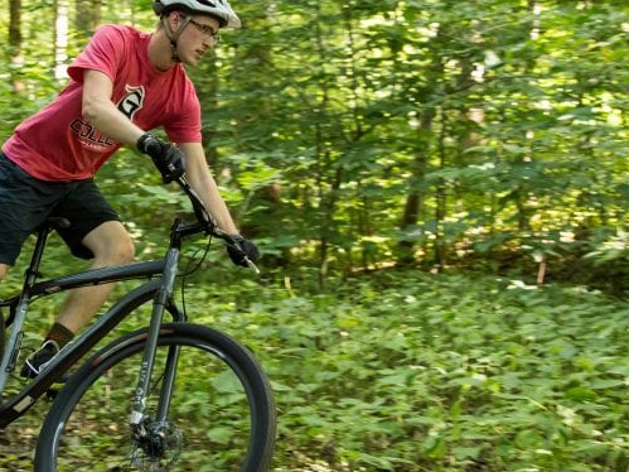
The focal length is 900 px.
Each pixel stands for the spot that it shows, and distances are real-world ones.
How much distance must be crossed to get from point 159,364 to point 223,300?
12.7ft

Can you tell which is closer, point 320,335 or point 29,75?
point 320,335

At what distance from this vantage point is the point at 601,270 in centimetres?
845

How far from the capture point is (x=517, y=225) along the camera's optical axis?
8.47 meters

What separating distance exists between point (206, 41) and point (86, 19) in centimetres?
624

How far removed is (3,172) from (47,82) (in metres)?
4.63

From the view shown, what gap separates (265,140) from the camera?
798cm

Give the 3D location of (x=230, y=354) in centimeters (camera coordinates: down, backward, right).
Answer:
(43, -327, -31)

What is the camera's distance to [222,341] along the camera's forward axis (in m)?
3.29

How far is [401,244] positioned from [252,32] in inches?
112

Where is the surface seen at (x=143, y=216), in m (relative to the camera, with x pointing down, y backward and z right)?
(-0.19, -8.77, -1.68)

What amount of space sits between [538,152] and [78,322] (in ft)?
15.7

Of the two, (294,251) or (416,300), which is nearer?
(416,300)

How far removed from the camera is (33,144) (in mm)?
3983

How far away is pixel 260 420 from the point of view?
10.1 ft

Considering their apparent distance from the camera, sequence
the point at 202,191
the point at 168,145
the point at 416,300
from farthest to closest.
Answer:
the point at 416,300
the point at 202,191
the point at 168,145

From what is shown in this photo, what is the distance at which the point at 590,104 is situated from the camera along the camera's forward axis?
7468 millimetres

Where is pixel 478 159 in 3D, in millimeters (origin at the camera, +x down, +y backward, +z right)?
(-679, -8010, 1455)

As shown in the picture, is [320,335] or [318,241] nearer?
[320,335]

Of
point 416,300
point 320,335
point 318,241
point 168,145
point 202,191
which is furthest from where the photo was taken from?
point 318,241

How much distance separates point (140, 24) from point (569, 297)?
5355 mm

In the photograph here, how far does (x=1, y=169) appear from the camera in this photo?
3989 millimetres

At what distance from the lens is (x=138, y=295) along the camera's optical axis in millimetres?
3523
